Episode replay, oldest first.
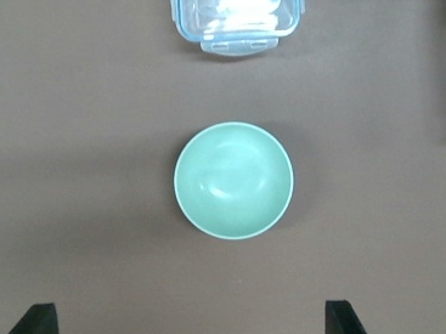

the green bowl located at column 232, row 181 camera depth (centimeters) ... 57.5
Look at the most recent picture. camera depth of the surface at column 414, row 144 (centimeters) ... 56.9
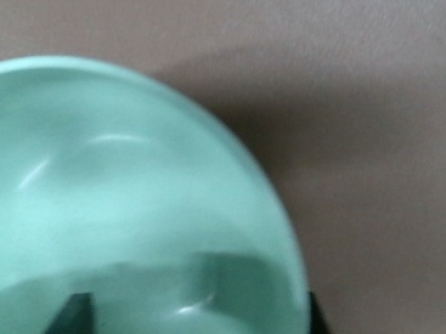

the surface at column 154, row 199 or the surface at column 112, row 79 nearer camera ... surface at column 112, row 79
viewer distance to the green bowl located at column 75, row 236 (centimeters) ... 18.4
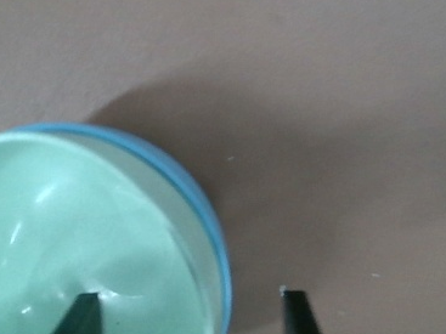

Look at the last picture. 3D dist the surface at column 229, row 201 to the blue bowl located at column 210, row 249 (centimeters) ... 4.6
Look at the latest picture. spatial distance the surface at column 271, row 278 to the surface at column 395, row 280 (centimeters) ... 5.8
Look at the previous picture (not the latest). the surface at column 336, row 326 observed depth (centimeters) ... 17.4
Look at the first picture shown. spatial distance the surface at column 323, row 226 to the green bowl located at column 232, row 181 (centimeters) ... 12.7
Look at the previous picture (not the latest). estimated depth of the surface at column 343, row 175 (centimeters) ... 16.1
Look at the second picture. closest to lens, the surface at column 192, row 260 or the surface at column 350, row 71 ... surface at column 350, row 71
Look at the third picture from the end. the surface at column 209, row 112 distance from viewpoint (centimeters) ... 56.6
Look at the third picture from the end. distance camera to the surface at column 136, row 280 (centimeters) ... 59.9
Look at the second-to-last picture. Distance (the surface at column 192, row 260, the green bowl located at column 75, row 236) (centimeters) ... 4.7
